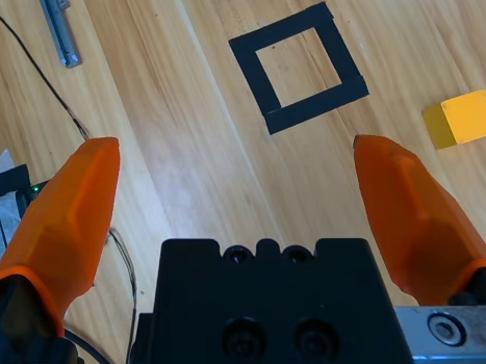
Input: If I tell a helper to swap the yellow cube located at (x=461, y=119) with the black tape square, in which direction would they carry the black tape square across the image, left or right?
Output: right
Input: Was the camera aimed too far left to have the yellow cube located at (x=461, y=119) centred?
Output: yes
